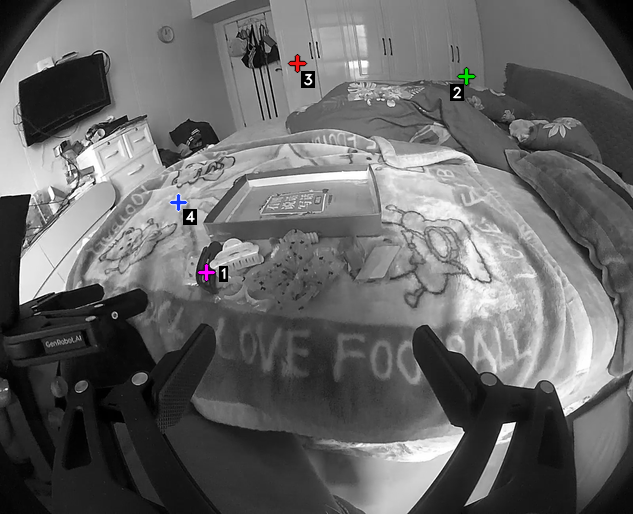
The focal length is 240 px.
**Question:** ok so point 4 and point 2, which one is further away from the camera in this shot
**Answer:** I'd go with point 2.

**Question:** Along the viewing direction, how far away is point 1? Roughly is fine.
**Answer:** Somewhere near 0.32 metres.

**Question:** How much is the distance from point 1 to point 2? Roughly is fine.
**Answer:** Roughly 3.17 metres in a straight line.

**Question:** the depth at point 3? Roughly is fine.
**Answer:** 2.05 metres.

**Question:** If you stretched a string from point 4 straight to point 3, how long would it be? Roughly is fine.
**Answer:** About 2.52 metres apart.

